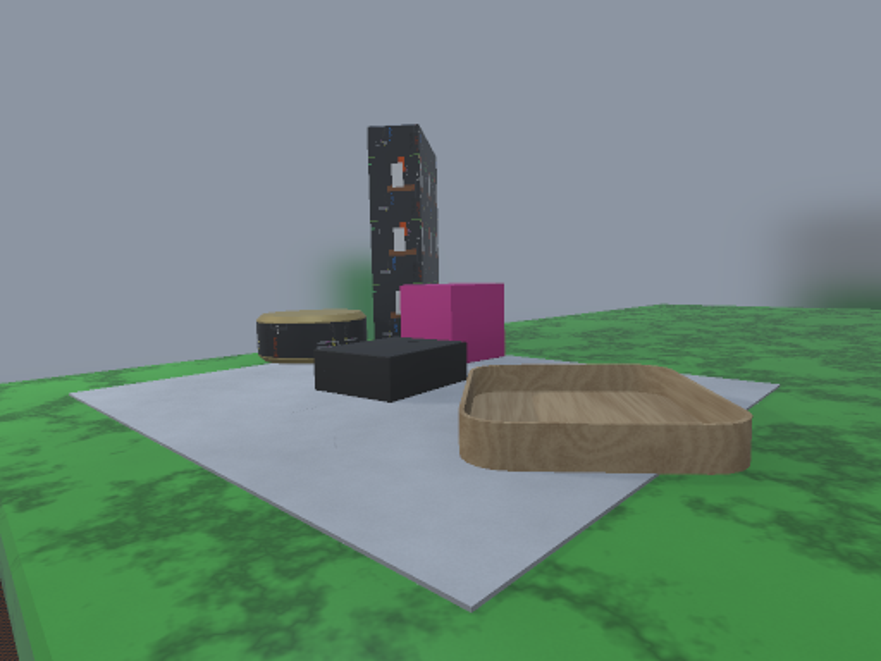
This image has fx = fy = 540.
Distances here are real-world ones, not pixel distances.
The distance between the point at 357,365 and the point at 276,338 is 13 cm.
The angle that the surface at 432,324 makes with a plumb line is 0 deg.
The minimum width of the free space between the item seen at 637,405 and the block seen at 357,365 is 3 cm.
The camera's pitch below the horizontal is 6 deg.
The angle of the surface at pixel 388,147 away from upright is 0 deg.
